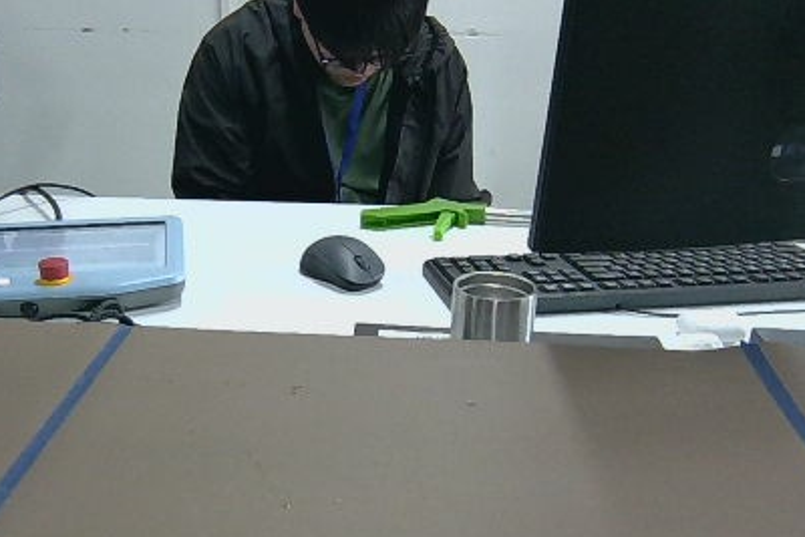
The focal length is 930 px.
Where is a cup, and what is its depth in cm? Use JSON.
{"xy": [496, 304], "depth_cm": 62.3}
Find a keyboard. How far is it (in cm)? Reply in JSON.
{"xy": [755, 270], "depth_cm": 98.4}
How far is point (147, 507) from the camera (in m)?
0.427
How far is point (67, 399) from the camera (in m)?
0.526
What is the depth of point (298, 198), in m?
1.466
